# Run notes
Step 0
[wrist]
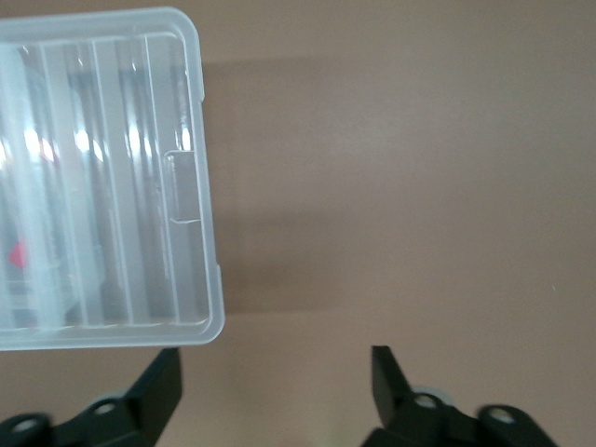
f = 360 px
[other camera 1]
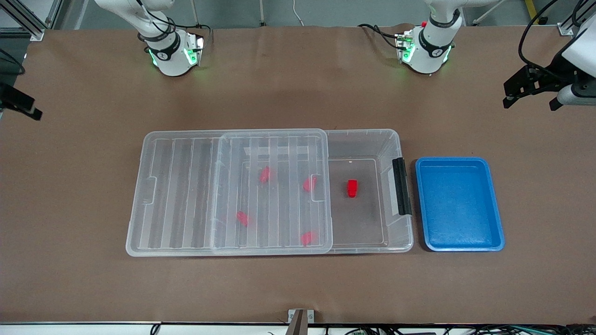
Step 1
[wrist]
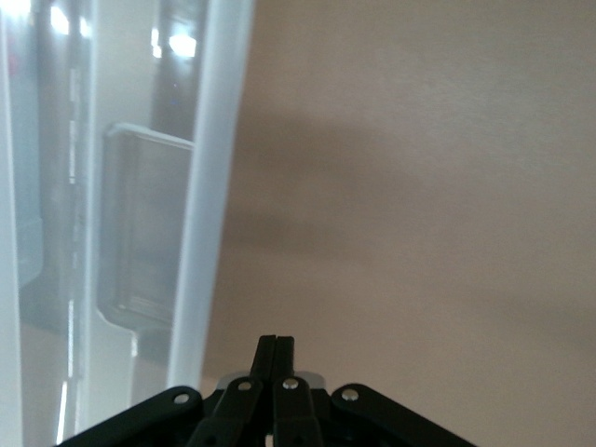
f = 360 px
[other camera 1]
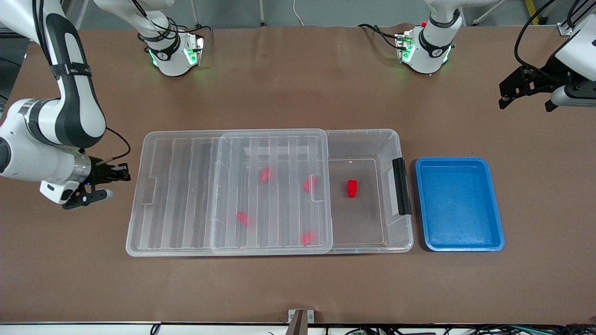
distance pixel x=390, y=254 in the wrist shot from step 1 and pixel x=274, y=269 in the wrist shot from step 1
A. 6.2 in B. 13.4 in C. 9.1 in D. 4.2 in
D
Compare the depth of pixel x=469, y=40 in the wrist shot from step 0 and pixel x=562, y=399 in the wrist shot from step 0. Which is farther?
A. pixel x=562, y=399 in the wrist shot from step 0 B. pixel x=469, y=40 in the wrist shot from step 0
A
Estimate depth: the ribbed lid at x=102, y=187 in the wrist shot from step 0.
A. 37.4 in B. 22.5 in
B
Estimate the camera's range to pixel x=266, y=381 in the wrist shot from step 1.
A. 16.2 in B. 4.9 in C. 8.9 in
B
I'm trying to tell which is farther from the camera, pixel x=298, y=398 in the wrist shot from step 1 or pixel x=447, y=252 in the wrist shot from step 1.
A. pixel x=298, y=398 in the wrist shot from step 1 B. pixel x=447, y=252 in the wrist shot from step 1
B
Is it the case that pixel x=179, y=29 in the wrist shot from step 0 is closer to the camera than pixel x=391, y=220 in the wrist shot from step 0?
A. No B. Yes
B
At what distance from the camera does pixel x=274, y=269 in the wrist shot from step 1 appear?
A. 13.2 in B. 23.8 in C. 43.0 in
A
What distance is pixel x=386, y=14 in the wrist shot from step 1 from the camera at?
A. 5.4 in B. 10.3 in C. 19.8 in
B
